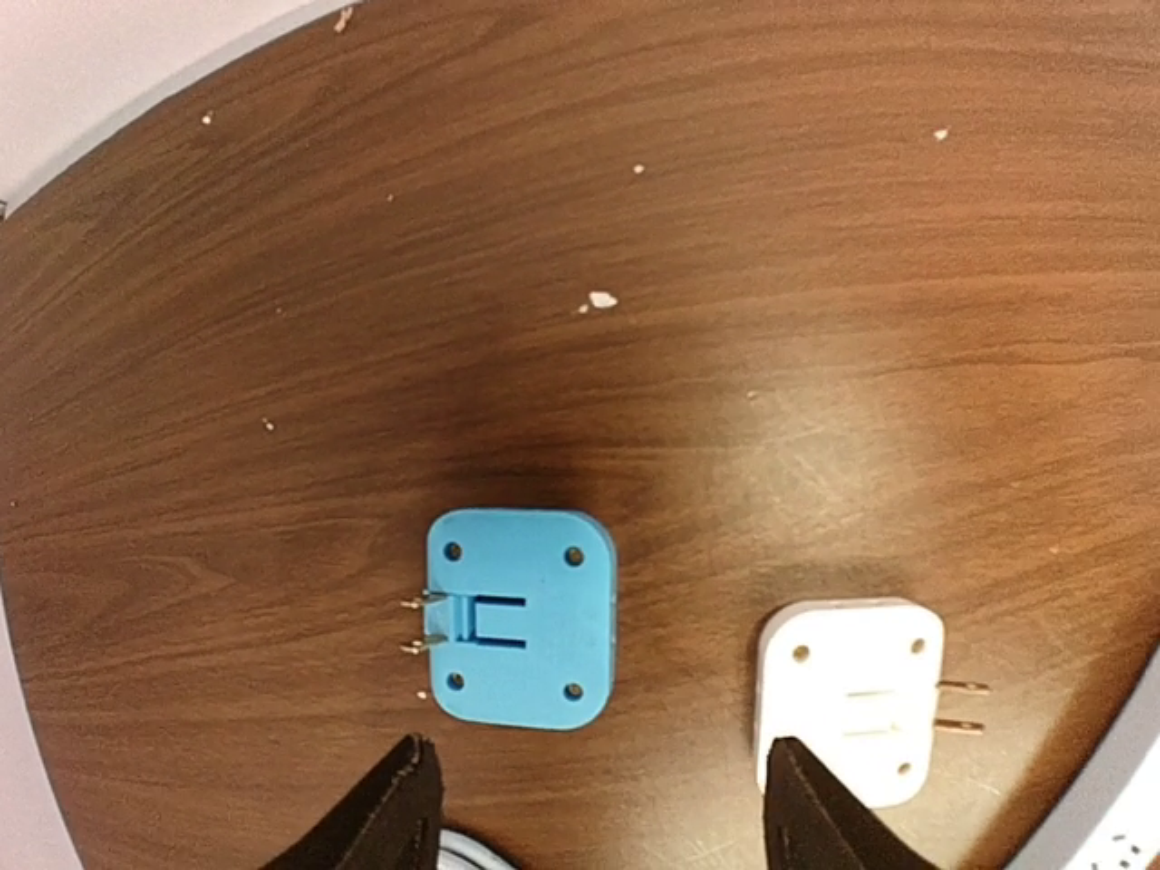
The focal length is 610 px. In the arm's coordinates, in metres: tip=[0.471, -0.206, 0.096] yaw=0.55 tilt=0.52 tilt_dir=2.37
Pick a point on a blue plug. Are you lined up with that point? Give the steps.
Blue plug: at (517, 602)
Where the gripper would land: (641, 647)
Error right in the picture ≈ -0.034 m
Error up in the picture ≈ 0.016 m
Picture right, in the arm's axes = (cos(yaw), sin(yaw)) = (cos(0.55), sin(0.55)) = (0.853, 0.523)
Picture up, in the arm's axes = (-sin(yaw), cos(yaw)) = (-0.523, 0.853)
Move = error right · picture right + error up · picture up = -0.034 · (0.853, 0.523) + 0.016 · (-0.523, 0.853) = (-0.037, -0.004) m
Goal = tip + move = (0.471, -0.206) + (-0.037, -0.004) = (0.434, -0.210) m
Distance to move = √((-0.037)² + (-0.004)²) = 0.037 m
Lined up (within 0.02 m)? 0.037 ≥ 0.02, so no
